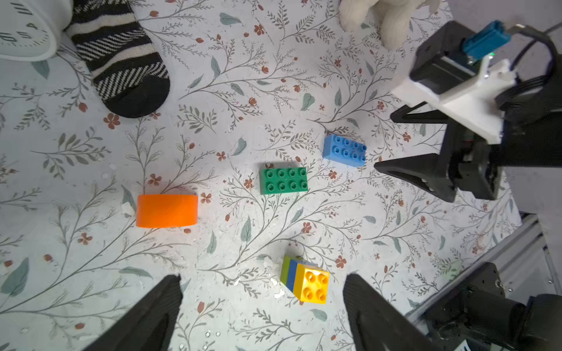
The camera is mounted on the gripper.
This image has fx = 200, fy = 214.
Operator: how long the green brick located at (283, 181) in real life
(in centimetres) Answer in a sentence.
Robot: At full length, the green brick located at (283, 181) measures close to 6.5 cm.
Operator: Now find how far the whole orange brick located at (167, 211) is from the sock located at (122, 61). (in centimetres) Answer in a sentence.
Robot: The distance from the sock to the whole orange brick located at (167, 211) is 16.9 cm.
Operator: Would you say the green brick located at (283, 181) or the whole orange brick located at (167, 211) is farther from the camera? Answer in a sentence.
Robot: In this photo, of the green brick located at (283, 181) and the whole orange brick located at (167, 211), the more distant one is the green brick.
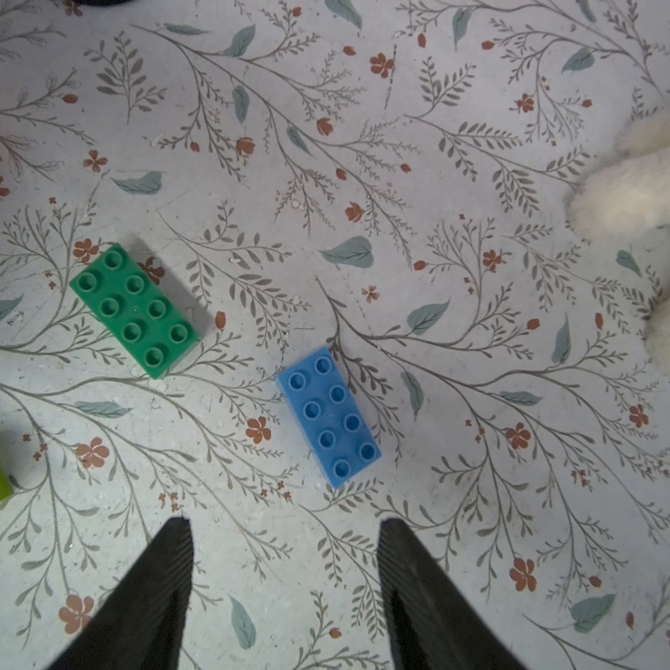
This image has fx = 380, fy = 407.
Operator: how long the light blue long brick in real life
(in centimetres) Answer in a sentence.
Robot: At full length, the light blue long brick measures close to 6.4 cm.
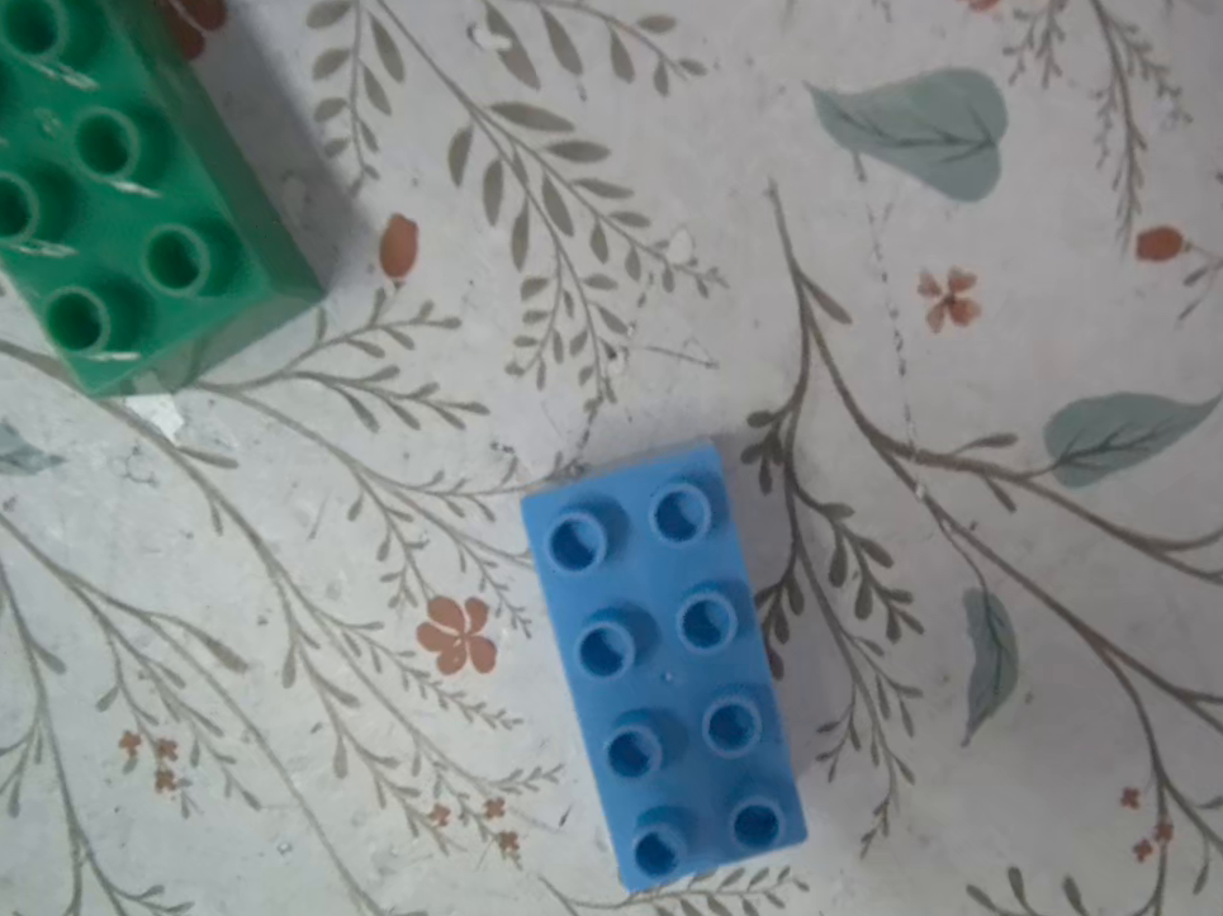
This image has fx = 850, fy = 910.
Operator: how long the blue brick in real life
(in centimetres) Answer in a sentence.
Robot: At full length, the blue brick measures close to 6.4 cm.
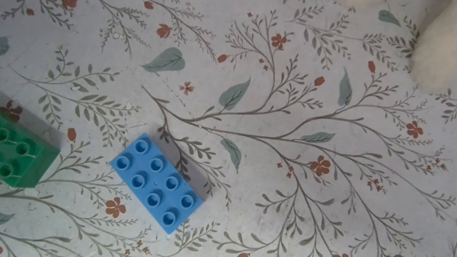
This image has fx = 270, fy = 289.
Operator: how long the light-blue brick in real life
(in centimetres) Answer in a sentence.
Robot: At full length, the light-blue brick measures close to 6.3 cm.
